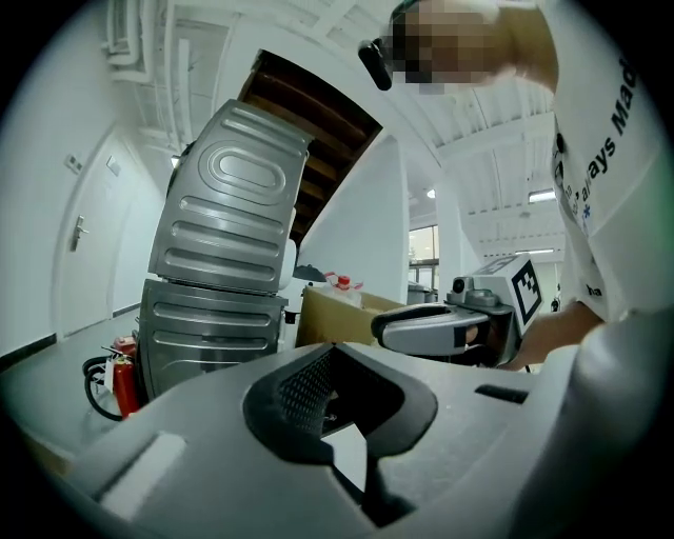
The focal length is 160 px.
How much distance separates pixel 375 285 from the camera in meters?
1.231

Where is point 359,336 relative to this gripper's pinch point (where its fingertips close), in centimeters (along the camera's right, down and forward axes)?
(7.5, 20.3, 46.1)

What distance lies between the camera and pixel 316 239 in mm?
2120

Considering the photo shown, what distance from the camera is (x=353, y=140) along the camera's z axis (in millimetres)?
1351

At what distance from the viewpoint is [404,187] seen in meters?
1.184

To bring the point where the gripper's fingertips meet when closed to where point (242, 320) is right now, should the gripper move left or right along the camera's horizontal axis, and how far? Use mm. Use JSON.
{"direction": "left", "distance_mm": 350}

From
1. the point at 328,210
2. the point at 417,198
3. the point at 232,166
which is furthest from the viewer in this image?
the point at 417,198

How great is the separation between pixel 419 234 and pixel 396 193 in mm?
4004

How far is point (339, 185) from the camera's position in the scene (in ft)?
5.767

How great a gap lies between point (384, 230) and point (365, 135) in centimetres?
101.2

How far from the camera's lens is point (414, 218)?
3.956 m

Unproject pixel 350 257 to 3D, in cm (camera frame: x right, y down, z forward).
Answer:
(12.0, -10.9, 151.7)

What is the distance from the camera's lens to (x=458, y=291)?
0.167 m

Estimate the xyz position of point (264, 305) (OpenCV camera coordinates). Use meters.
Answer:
(-0.276, 0.141, 0.563)

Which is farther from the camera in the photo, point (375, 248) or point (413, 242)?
point (413, 242)

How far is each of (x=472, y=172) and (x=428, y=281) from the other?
3.395 metres

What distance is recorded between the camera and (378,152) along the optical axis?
143.0cm

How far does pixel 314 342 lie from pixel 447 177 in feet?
7.576

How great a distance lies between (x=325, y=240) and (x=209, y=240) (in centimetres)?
152.1

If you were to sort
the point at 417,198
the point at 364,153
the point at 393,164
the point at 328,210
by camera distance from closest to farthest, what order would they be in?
1. the point at 393,164
2. the point at 364,153
3. the point at 328,210
4. the point at 417,198

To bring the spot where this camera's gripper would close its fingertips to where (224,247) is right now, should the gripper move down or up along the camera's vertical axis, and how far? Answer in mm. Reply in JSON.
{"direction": "up", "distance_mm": 126}

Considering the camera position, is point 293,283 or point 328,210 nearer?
point 293,283

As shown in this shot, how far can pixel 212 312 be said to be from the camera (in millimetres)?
446

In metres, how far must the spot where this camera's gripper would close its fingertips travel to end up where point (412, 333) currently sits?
0.053

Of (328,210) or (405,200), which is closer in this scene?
(405,200)

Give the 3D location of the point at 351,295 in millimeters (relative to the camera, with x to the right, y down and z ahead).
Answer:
(68, 133, 785)

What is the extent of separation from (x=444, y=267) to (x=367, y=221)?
1.006 metres
